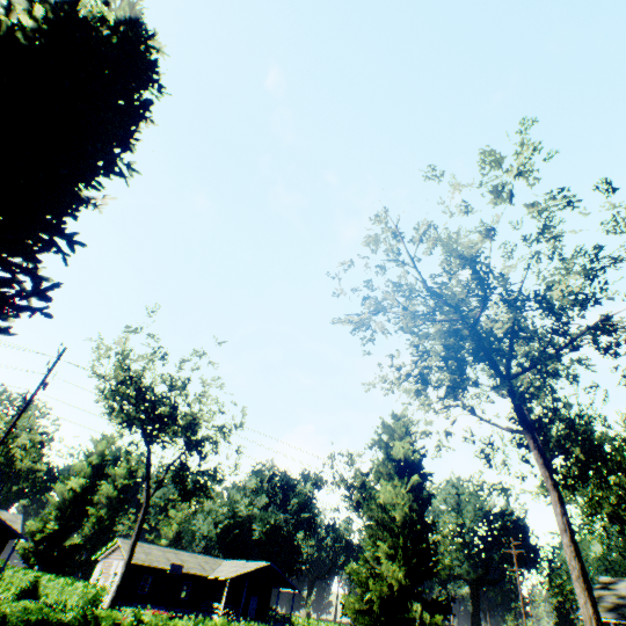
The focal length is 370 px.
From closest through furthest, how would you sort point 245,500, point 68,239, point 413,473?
1. point 68,239
2. point 413,473
3. point 245,500

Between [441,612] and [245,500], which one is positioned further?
[245,500]

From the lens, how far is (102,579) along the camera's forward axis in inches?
1824

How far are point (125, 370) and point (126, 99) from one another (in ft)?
88.9

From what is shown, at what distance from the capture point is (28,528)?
2533 inches

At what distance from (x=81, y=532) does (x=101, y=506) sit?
16.1 feet

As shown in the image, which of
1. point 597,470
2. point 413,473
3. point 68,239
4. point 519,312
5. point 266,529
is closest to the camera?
point 68,239

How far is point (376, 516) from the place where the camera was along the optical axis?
2565 centimetres

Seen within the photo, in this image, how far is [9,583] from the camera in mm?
44457

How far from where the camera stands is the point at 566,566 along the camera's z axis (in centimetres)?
7759

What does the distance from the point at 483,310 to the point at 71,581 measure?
121 ft

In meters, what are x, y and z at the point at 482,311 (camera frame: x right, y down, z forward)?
(8.69, -0.12, 18.38)

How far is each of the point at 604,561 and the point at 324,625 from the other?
61.7 meters

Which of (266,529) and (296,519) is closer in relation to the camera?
(266,529)

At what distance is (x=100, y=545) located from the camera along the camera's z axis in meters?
71.5

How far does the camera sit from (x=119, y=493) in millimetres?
79632

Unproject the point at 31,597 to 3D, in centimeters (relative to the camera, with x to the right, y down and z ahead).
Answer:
(-2494, 2536, 3553)

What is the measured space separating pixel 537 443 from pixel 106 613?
19.0 metres

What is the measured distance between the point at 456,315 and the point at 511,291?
288 centimetres

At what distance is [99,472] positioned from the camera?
2891 inches

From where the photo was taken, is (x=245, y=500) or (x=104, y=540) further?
(x=104, y=540)

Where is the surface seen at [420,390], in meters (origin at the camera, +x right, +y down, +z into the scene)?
(6.81, 4.79, 23.05)

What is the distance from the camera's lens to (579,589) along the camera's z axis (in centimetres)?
1383
